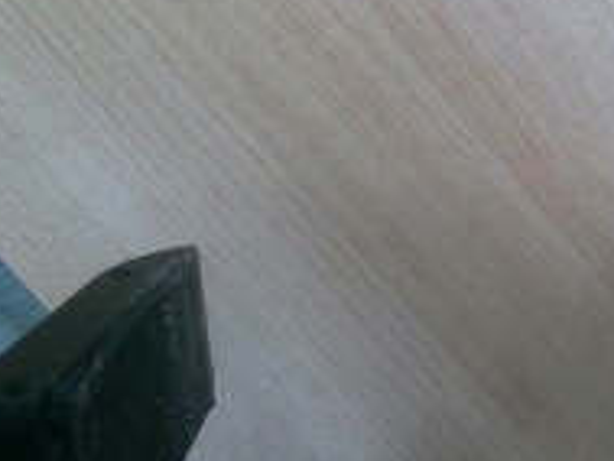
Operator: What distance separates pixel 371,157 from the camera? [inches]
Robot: 5.0 in
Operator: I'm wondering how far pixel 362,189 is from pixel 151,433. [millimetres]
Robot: 59 mm
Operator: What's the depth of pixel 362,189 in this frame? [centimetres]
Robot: 12.7 cm
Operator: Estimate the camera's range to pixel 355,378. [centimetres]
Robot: 12.9 cm
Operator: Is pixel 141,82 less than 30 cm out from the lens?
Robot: yes
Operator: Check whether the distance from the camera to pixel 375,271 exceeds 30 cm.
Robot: no
